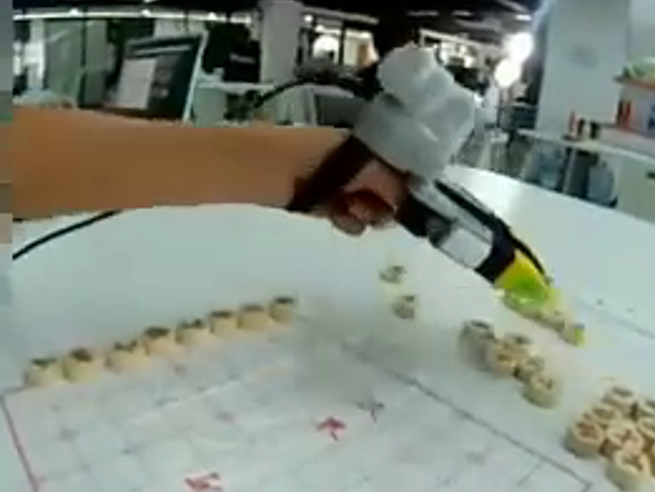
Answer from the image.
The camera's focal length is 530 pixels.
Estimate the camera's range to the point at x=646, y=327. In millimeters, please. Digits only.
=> 469
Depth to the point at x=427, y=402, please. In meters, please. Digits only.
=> 0.336
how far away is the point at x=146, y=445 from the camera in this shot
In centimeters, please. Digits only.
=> 27.2
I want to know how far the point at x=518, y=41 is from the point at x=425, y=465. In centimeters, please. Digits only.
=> 556.5
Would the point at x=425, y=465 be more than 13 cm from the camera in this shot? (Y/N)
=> Y
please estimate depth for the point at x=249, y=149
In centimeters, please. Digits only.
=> 35.0
